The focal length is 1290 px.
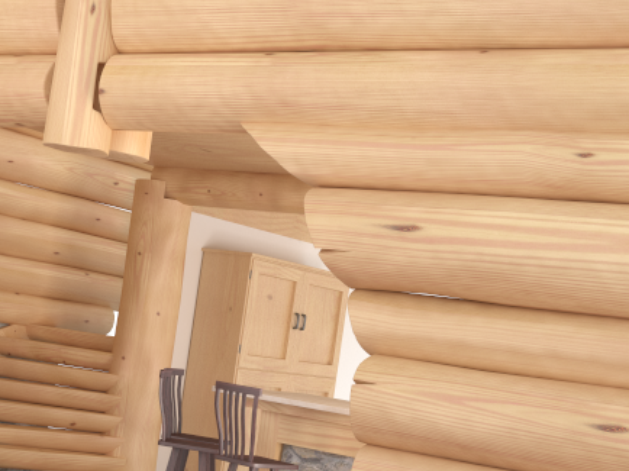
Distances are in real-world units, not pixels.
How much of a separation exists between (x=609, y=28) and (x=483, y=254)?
1178 mm

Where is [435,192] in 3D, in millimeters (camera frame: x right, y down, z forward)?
(604, -214, 6503)

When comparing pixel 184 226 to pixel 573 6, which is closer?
pixel 573 6

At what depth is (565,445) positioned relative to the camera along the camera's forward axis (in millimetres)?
5737

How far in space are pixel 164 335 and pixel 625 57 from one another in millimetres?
6528

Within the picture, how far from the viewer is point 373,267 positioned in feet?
21.1

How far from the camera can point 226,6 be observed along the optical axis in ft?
23.6

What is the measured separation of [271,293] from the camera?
12378 mm

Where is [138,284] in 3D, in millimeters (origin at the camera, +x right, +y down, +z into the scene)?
(-1591, 446, 11563)

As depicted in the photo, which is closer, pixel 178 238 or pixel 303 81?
pixel 303 81

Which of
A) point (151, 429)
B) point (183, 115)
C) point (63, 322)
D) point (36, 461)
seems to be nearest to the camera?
point (183, 115)

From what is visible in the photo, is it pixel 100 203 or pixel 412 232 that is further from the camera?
pixel 100 203

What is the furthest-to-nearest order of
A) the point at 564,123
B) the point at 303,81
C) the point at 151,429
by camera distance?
the point at 151,429
the point at 303,81
the point at 564,123

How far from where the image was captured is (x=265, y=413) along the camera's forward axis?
8.67m

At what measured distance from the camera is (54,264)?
12445mm

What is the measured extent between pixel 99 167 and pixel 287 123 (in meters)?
6.04

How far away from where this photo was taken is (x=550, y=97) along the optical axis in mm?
6078

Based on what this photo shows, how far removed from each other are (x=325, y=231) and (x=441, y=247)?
664 millimetres

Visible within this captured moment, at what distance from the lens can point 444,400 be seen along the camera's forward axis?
6095mm

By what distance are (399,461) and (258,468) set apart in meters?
1.93

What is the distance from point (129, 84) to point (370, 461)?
2.68 metres

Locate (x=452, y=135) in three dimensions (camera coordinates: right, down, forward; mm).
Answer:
(676, -485, 6387)

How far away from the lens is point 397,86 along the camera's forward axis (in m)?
6.52
